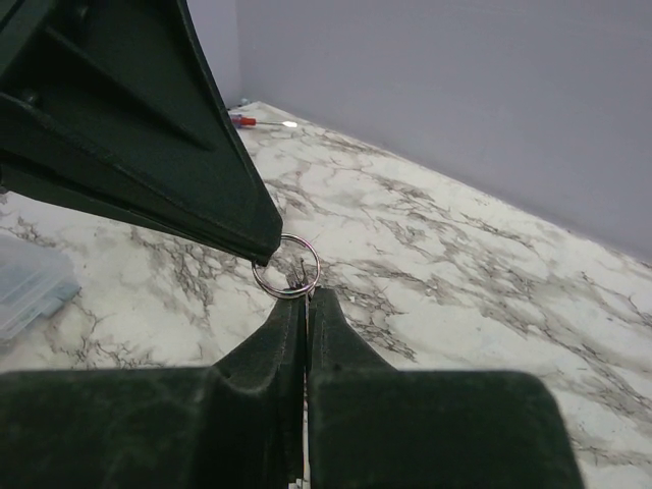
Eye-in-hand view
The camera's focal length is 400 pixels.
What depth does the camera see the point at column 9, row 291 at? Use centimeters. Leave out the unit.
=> 33.5
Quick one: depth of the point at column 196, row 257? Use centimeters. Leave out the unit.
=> 44.9
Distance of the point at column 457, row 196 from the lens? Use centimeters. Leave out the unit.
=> 59.0
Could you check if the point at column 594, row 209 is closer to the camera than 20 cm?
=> No.
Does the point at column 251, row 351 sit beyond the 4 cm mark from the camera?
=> Yes.
